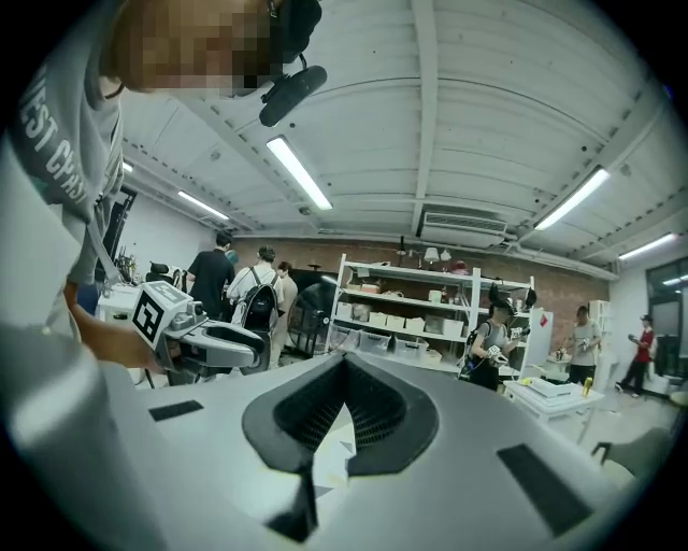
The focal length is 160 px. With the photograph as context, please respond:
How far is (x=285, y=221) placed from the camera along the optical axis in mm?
3730

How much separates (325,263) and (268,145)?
240.8 centimetres

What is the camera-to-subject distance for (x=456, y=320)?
2.373 m

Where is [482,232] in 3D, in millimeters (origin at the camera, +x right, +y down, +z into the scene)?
(2148, -665, 2021)

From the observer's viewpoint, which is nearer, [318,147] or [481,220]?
[318,147]

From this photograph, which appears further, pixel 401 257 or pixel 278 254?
pixel 278 254

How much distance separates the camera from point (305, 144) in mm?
1570

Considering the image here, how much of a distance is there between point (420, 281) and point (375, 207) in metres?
1.521

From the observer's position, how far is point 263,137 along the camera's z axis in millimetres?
1461

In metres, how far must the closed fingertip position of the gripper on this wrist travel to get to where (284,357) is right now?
3.156

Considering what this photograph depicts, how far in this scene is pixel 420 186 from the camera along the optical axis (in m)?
1.664

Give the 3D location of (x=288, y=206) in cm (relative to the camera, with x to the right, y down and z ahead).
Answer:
(-109.1, -140.0, 302.0)

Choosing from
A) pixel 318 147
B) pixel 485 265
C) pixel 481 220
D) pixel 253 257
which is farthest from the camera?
pixel 253 257

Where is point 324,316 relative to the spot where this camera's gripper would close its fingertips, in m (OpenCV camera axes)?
(-0.199, 0.390, 1.613)

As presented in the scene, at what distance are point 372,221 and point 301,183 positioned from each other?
173.2cm

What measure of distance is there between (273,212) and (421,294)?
3.506 m

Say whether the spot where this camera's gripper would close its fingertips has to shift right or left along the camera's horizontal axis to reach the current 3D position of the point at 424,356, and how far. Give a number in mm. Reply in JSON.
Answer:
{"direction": "right", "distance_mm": 1107}

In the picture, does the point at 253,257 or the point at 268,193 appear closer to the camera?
the point at 268,193

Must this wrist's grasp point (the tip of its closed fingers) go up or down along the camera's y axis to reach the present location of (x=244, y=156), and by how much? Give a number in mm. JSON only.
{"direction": "up", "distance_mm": 1542}

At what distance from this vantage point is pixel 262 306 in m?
1.413

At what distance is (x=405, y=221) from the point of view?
2.856 m

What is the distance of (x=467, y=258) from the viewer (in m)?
2.561

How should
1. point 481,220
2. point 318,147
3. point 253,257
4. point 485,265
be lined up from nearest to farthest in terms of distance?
point 318,147
point 481,220
point 485,265
point 253,257

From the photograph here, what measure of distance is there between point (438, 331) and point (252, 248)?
15.344 feet

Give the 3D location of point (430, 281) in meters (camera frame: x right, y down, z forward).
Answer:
(1.509, 0.094, 2.610)

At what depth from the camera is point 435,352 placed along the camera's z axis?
80.83 inches

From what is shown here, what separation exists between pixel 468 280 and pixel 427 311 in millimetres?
866
